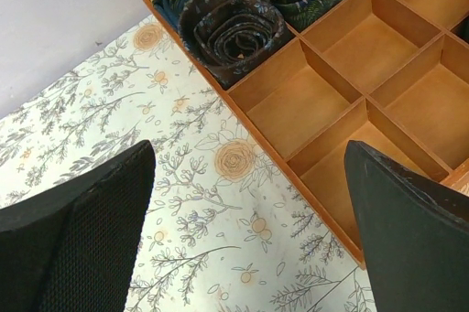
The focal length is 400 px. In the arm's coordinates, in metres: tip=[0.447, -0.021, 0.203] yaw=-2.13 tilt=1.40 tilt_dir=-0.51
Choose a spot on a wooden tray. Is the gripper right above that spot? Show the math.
Wooden tray: at (418, 97)
Spot straight below the gripper: (325, 242)
Error right in the image ≈ 0.092 m
Error up in the image ≈ 0.114 m
Image right, in the arm's axes = (cos(yaw), sin(yaw)) = (cos(-2.13), sin(-2.13)) = (-0.531, -0.848)
Image up, in the arm's axes = (-sin(yaw), cos(yaw)) = (0.848, -0.531)
Move = error right × image right + error up × image up = 0.092 × (-0.531, -0.848) + 0.114 × (0.848, -0.531) = (0.048, -0.139) m
Goal = tip + move = (0.447, -0.021) + (0.048, -0.139) = (0.495, -0.160) m
Distance to move = √(0.048² + (-0.139)²) = 0.147 m
Lined up (within 0.02 m)? 0.147 ≥ 0.02, so no
